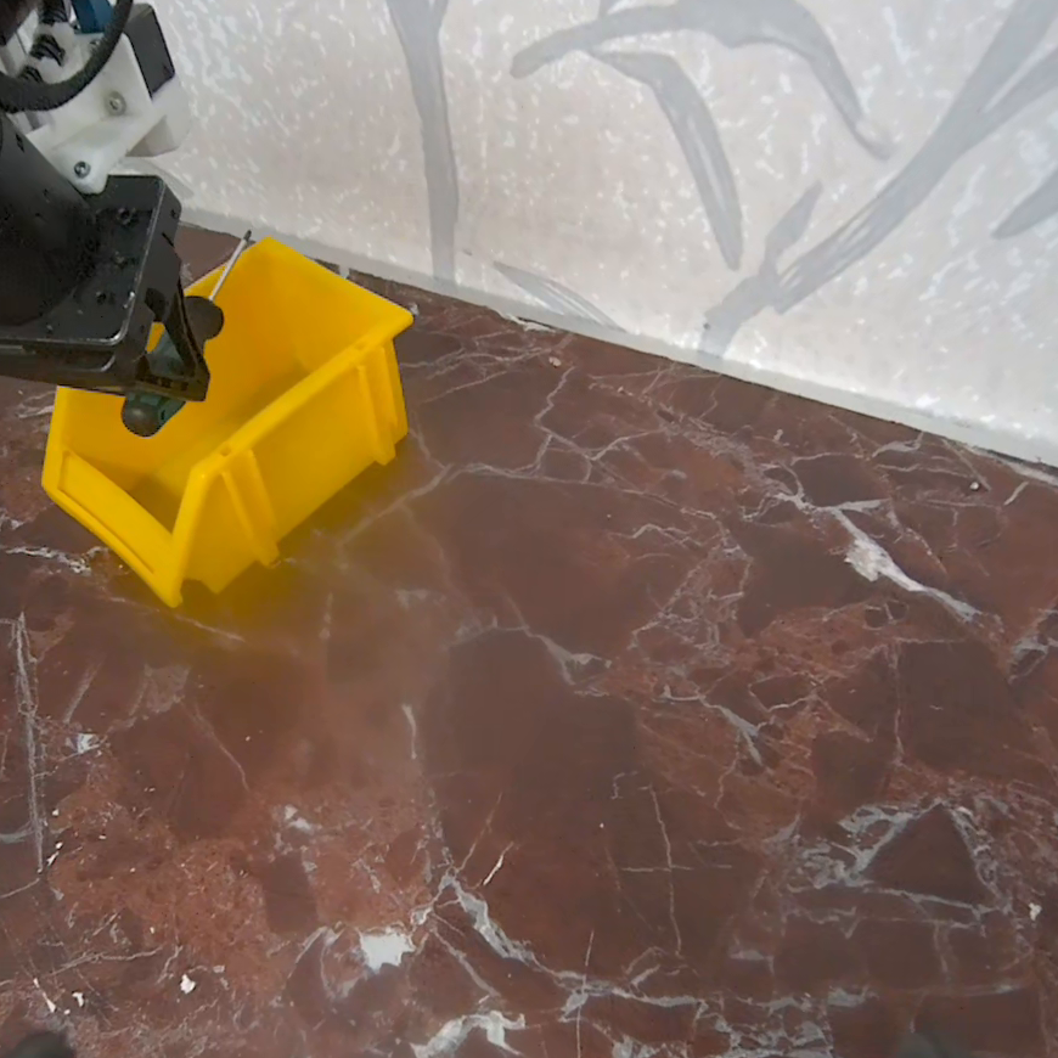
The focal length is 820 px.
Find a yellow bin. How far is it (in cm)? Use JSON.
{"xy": [192, 497], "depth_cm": 37.5}
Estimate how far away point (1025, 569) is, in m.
0.404
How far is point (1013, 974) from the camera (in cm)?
30.4
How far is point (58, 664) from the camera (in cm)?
41.3
